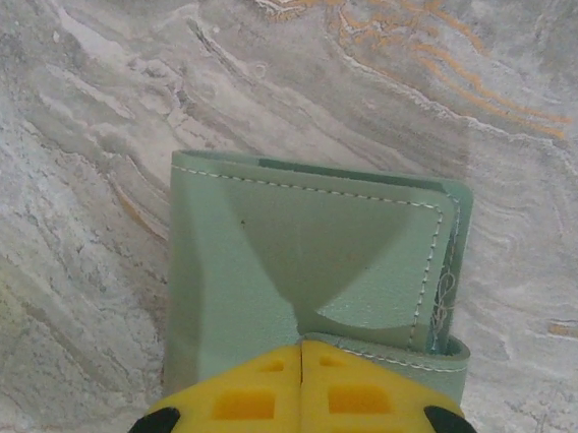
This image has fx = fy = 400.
the point at column 201, row 203 range from camera - 10 centimeters
the pale green card holder @ column 316, row 264 distance to camera - 10 centimeters
the point at column 227, row 274 distance from viewpoint - 10 centimeters
camera range to the point at column 413, row 15 - 10 centimeters
